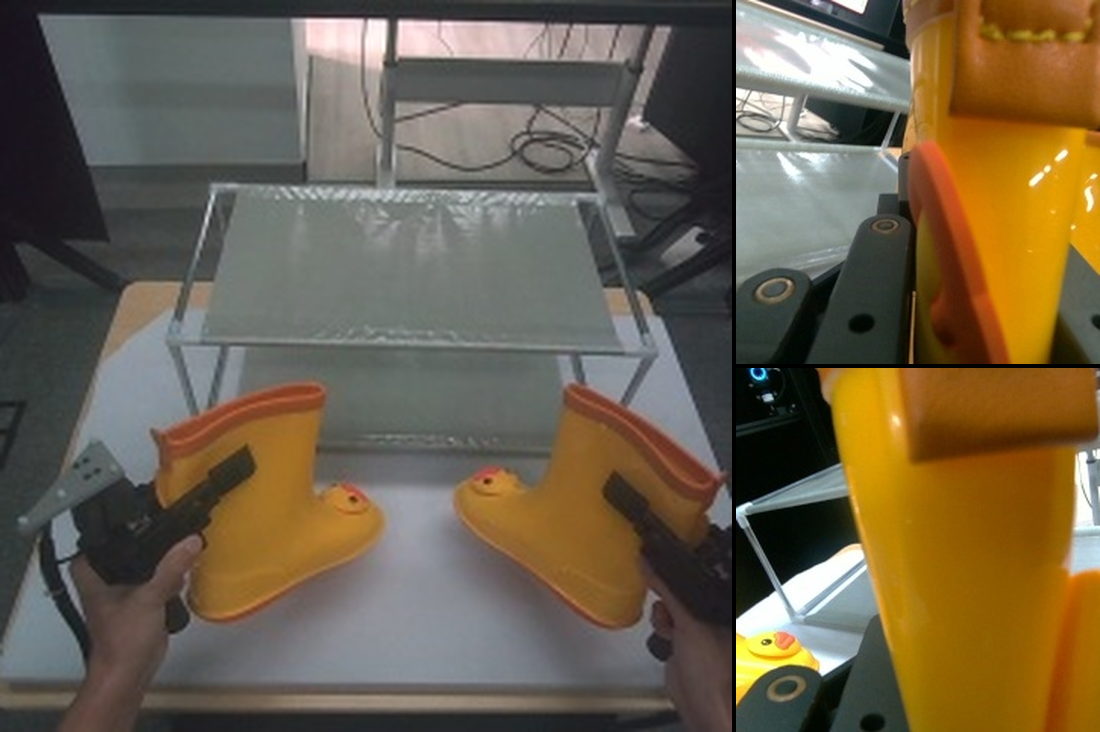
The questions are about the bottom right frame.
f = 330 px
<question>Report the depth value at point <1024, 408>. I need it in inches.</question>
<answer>2.3 in.</answer>
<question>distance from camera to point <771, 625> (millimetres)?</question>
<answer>533 mm.</answer>
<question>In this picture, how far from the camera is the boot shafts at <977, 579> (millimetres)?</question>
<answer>58 mm.</answer>
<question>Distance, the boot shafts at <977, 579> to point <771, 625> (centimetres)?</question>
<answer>54.8 cm.</answer>
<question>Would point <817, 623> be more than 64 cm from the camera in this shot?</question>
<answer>No.</answer>
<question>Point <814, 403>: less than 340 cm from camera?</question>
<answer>Yes.</answer>
